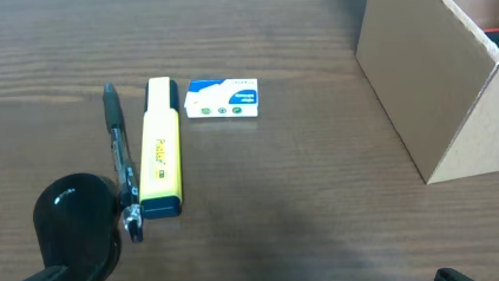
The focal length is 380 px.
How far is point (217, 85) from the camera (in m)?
0.286
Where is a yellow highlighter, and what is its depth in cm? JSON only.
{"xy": [159, 152], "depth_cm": 24.9}
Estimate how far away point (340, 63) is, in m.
0.322
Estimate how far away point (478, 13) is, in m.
0.316
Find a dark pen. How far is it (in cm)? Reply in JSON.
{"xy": [112, 110], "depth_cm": 28.3}
